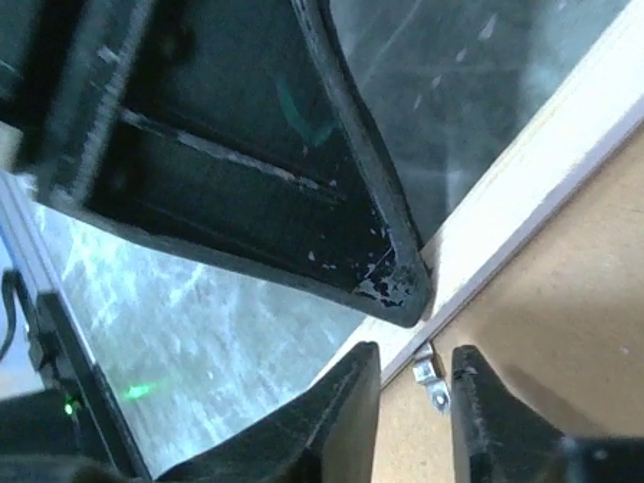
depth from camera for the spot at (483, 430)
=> 86 millimetres
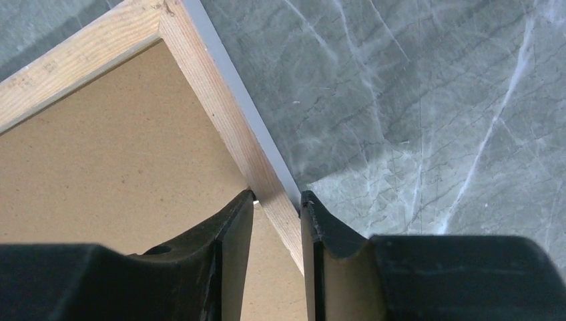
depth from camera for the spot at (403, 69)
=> 132 millimetres
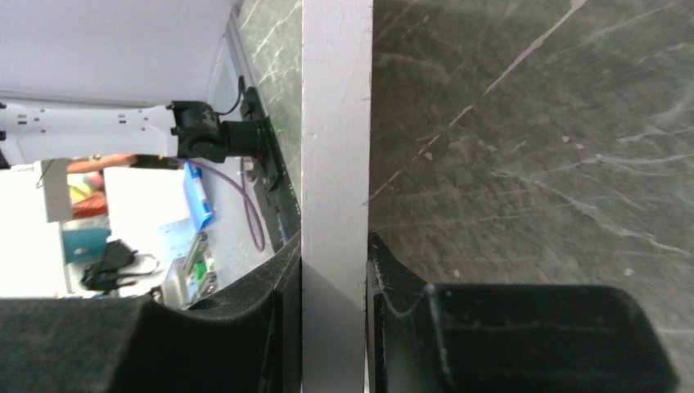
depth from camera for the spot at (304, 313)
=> 112 millimetres
